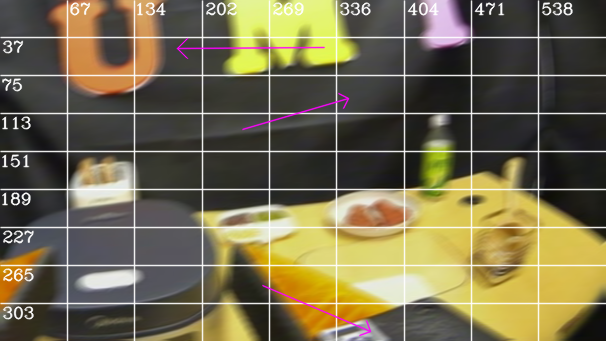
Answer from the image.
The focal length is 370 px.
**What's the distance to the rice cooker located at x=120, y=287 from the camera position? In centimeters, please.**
24 cm

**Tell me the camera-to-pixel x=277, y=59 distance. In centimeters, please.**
88 cm

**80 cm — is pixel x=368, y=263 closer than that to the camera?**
yes

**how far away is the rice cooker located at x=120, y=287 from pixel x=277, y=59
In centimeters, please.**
77 cm

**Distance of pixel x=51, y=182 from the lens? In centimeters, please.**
83 cm

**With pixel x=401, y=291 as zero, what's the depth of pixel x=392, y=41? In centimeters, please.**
43 cm

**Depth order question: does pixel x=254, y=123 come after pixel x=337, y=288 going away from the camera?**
yes

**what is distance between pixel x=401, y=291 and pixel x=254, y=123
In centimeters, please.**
61 cm

